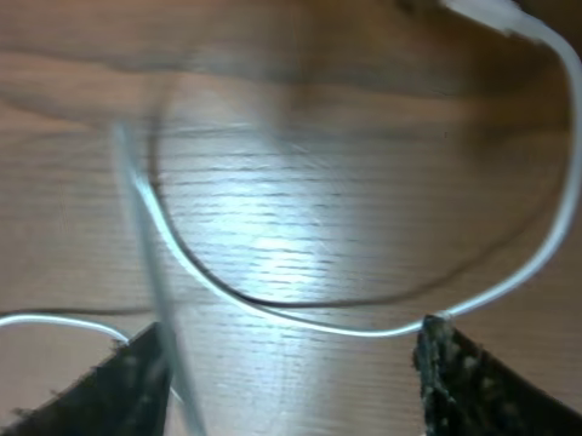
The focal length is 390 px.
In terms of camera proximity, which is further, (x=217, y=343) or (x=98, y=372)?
(x=217, y=343)

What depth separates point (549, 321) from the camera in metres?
0.16

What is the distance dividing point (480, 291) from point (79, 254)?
0.546ft

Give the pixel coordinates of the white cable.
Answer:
(327,326)

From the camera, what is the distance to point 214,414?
0.21 m

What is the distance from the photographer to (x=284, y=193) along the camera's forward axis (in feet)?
0.47

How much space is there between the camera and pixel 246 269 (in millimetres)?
161

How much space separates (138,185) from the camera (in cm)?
14.8

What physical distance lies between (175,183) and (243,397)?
12.1 centimetres

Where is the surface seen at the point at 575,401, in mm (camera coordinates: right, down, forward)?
(127, 82, 176)

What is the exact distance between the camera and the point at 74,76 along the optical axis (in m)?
0.13

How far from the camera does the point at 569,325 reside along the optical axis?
0.512ft

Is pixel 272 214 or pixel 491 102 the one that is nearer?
pixel 491 102

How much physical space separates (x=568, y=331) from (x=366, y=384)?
0.287 ft

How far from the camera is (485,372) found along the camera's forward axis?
0.221 feet

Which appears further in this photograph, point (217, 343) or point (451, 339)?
point (217, 343)

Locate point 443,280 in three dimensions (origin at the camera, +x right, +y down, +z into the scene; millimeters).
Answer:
(59, 24, 153)

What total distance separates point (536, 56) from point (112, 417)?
0.14m
